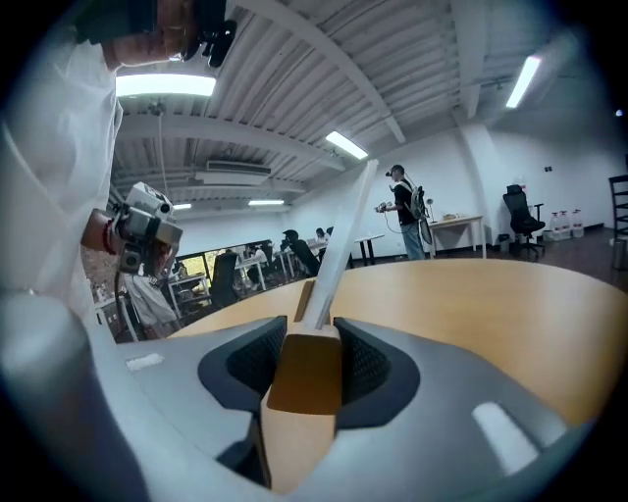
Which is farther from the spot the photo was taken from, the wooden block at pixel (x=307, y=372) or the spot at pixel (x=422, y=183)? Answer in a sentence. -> Seen from the camera, of the wooden block at pixel (x=307, y=372) and the spot at pixel (x=422, y=183) the further one is the spot at pixel (x=422, y=183).
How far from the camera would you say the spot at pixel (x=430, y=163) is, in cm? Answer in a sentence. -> The spot at pixel (x=430, y=163) has a depth from the camera of 250.4cm.
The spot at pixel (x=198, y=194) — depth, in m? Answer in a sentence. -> From where the picture was taken, the spot at pixel (x=198, y=194) is about 3.710m away.
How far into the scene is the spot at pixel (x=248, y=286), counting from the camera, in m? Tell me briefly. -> The spot at pixel (x=248, y=286) is at a depth of 4.042m.
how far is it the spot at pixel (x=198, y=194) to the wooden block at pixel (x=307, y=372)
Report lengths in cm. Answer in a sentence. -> The distance of the spot at pixel (x=198, y=194) from the wooden block at pixel (x=307, y=372) is about 529.9cm.
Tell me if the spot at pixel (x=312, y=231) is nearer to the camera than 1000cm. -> yes
